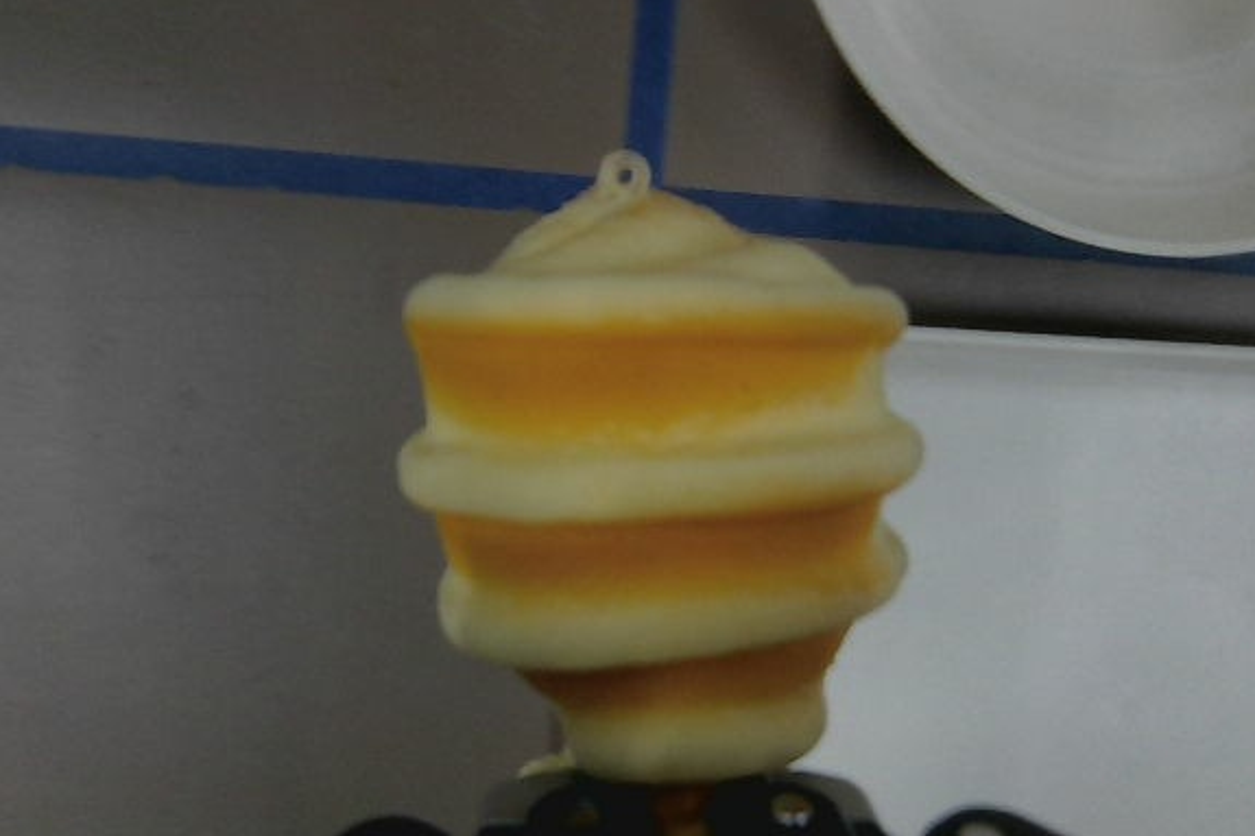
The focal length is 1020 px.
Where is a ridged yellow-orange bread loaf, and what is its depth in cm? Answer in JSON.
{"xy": [660, 450], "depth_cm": 10.3}
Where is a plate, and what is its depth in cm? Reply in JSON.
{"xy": [1059, 27], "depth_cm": 24.0}
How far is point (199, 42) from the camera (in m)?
0.24
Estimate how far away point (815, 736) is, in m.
0.11
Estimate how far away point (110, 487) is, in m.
0.26
